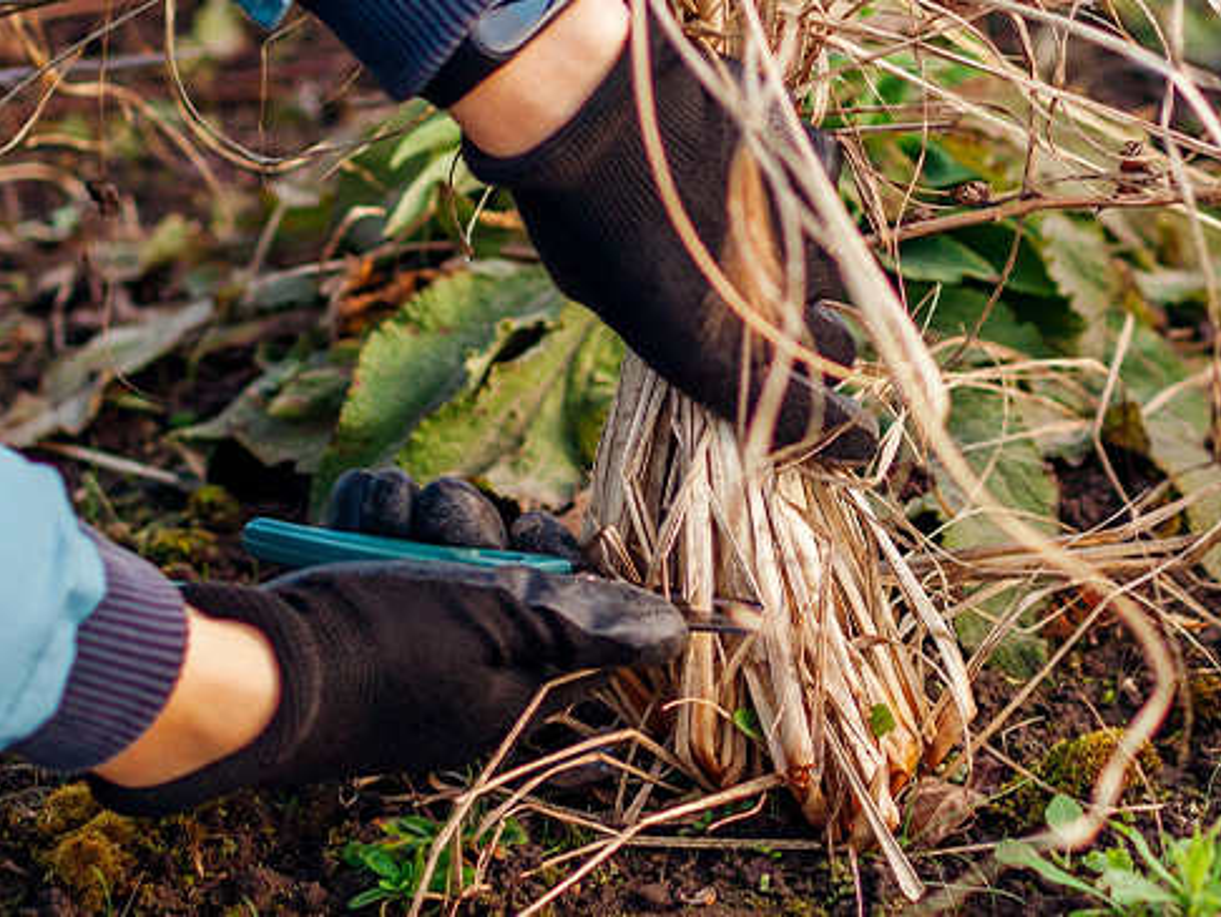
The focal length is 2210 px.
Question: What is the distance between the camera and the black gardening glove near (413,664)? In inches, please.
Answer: Approximately 27.3in.

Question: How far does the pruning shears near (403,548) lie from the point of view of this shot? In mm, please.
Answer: Maybe 783mm.

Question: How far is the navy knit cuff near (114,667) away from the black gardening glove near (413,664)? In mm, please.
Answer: Somewhere around 103mm.

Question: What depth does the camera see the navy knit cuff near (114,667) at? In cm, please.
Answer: 63.5cm or so.

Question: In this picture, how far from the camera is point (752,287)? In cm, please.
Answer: Maybe 72.3cm.

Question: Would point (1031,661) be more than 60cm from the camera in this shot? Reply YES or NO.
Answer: YES

